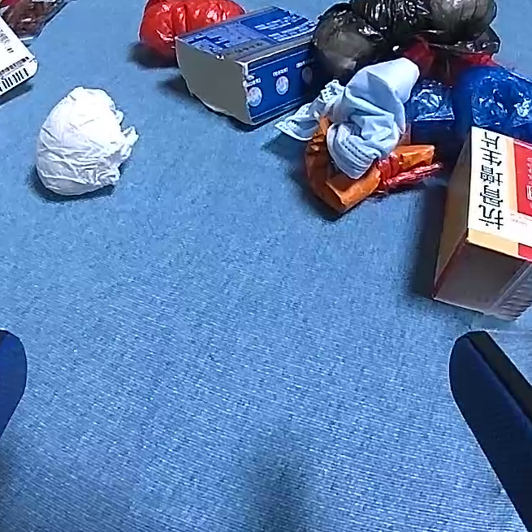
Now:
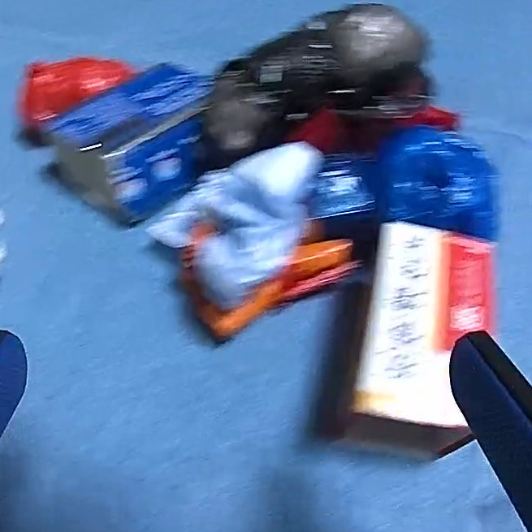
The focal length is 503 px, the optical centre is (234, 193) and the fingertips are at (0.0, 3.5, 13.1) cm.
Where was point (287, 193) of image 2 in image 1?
[398, 93]
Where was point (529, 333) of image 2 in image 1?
out of view
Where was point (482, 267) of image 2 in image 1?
out of view
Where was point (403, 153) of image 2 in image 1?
[481, 80]
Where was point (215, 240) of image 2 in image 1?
[336, 129]
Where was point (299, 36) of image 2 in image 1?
out of view
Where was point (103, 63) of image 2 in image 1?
[220, 0]
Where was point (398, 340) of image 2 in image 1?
[487, 201]
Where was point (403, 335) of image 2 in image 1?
[491, 197]
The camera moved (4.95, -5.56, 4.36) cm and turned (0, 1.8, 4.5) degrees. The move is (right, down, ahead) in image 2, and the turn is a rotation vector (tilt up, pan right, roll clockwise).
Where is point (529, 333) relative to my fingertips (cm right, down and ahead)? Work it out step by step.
Same point in image 1: out of view, so can't triangulate
Depth ≈ 20.5 cm
Right of the camera ≈ 14.2 cm
Down from the camera ≈ 6.7 cm
From the fingertips = (right, down, depth) - fingertips = (14.2, 6.7, 20.5) - (0.0, 3.5, 13.1) = (14.2, 3.2, 7.4) cm
Would closing now pinch that exact spot? no
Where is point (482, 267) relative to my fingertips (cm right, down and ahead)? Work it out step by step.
Same point in image 1: out of view, so can't triangulate
Depth ≈ 17.9 cm
Right of the camera ≈ 9.8 cm
Down from the camera ≈ 2.9 cm
From the fingertips = (right, down, depth) - fingertips = (9.8, 2.9, 17.9) - (0.0, 3.5, 13.1) = (9.8, -0.6, 4.8) cm
Would closing now pinch that exact spot? no
